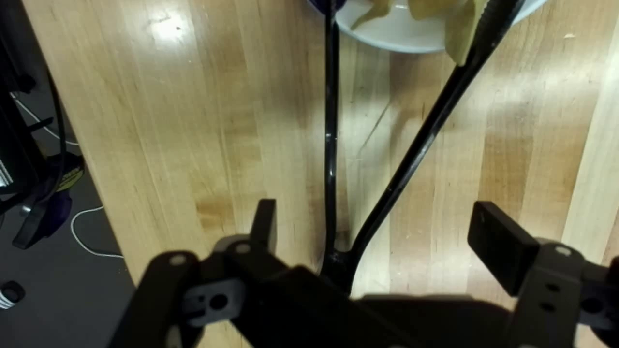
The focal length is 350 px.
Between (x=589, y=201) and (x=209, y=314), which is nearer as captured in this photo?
(x=209, y=314)

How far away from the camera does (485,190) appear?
0.212 metres

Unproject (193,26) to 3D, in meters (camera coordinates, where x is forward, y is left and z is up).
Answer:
(0.191, 0.063, 0.080)

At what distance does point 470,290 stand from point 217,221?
0.182m

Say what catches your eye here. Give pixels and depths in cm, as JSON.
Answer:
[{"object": "plate", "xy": [401, 36], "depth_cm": 16.1}, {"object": "chip", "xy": [456, 36], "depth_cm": 14.5}]

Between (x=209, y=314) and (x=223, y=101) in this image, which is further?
(x=223, y=101)

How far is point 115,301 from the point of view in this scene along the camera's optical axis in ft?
5.668

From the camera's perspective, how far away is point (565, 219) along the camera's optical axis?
0.214 metres

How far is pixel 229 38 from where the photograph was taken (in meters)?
0.191

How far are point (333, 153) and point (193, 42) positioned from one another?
10.0 centimetres

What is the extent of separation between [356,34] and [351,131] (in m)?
0.060

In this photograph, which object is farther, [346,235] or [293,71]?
[346,235]

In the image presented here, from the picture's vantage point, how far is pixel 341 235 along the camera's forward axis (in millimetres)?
240

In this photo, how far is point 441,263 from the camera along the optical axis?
0.240 meters

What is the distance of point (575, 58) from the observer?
0.176 m

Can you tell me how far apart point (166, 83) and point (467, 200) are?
0.193m

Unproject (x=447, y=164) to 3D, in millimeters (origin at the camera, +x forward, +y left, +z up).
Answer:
(208, -81, 6)

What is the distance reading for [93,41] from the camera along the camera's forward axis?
20.1 centimetres
